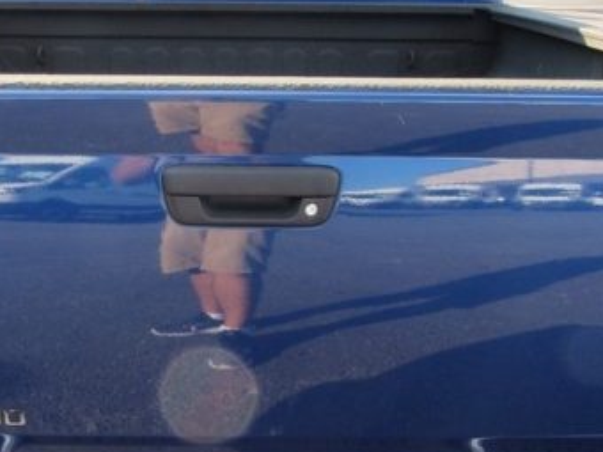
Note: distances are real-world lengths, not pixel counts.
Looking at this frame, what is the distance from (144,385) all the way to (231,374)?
0.55ft

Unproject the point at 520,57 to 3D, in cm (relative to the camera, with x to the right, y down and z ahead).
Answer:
(74, -58, 324)

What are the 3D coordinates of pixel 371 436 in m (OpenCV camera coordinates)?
(0.13, 0.41, 1.83)

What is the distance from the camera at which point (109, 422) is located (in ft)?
5.78

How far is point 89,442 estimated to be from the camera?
179 centimetres

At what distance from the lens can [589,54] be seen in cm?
282

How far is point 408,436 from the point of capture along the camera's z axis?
72.4 inches

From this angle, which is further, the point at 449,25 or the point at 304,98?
the point at 449,25

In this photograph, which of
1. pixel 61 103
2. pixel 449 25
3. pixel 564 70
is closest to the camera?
pixel 61 103

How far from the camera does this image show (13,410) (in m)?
1.73

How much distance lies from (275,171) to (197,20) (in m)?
1.94

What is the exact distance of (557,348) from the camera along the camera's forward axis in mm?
1772

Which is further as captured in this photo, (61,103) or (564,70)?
(564,70)

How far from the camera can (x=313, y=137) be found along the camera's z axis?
5.35 ft

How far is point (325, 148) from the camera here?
164 centimetres

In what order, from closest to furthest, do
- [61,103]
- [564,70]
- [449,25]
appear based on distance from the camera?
[61,103] < [564,70] < [449,25]

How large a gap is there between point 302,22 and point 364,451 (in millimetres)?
2016

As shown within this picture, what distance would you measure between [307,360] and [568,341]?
0.48 metres

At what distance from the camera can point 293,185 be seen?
164 cm

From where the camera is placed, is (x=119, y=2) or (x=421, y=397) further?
(x=119, y=2)

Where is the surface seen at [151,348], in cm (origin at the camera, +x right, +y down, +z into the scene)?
(-28, 23, 169)

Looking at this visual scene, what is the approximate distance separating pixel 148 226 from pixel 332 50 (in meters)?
1.99

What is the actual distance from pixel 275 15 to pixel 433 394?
6.61ft
